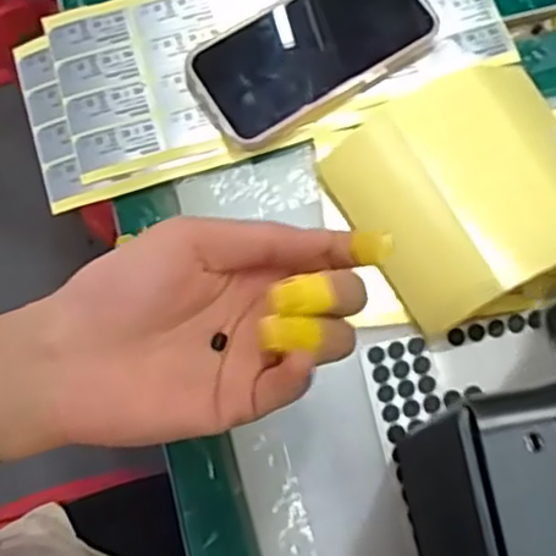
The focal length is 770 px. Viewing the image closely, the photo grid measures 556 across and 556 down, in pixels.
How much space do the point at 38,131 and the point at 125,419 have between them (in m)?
0.259

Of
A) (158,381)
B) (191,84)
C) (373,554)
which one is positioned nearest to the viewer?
(158,381)

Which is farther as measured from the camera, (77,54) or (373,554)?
(77,54)

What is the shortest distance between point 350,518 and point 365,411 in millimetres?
57

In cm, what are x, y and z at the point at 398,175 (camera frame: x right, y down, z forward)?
(6.8, -5.8, 43.6)

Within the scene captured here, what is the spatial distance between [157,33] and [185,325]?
0.877ft

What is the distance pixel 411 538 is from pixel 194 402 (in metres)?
0.178

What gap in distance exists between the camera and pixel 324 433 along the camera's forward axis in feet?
1.395

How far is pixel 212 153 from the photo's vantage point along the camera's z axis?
0.466 meters

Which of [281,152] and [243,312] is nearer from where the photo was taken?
[243,312]

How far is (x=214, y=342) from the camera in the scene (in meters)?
0.293

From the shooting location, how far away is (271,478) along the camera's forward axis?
414 millimetres

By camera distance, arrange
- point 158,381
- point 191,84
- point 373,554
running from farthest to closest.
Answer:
point 191,84 → point 373,554 → point 158,381

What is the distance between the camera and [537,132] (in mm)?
433

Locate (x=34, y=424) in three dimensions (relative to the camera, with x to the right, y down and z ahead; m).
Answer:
(-0.086, 0.052, 0.277)

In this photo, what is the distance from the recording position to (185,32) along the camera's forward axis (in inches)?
19.23

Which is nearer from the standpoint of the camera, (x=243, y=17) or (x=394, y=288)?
(x=394, y=288)

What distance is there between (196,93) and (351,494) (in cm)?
25.1

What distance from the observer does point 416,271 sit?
435 millimetres

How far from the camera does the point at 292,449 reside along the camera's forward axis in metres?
0.424

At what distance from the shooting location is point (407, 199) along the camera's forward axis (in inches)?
17.16

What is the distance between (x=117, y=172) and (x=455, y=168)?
19.7 centimetres

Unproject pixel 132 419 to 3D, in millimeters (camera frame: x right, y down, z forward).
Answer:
(-52, 51, 279)
